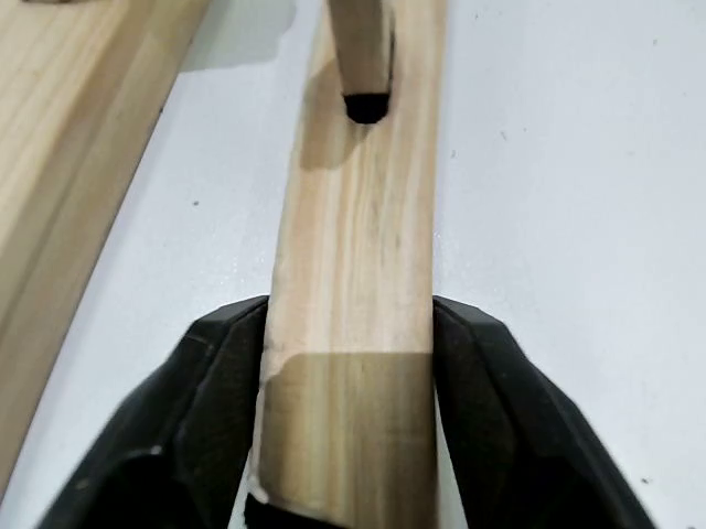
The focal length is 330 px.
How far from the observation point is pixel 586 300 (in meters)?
0.098

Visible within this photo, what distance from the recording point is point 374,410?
0.250 ft

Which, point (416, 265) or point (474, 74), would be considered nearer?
point (416, 265)

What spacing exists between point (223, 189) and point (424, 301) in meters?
0.077

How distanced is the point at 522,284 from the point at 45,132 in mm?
137

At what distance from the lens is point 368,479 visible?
0.238 feet

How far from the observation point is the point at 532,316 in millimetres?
95

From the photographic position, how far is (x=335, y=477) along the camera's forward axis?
73 mm

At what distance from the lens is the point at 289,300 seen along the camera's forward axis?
8.6 centimetres

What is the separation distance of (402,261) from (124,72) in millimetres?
104

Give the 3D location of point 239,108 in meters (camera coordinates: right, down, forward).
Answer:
(-0.040, -0.063, 0.121)

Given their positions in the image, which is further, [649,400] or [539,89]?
[539,89]

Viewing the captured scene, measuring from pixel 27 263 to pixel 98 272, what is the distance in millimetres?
22

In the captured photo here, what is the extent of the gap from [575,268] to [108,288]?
0.469ft

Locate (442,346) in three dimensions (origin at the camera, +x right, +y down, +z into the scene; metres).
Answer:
(0.023, 0.016, 0.084)

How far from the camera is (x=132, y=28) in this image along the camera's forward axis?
0.103m

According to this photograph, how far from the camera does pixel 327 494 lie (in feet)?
0.237

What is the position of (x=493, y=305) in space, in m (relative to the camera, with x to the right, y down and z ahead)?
(0.041, 0.006, 0.095)

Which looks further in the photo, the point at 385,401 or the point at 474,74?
the point at 474,74

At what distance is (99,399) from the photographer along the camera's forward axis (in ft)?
0.313

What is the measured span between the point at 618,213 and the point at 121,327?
0.514 ft
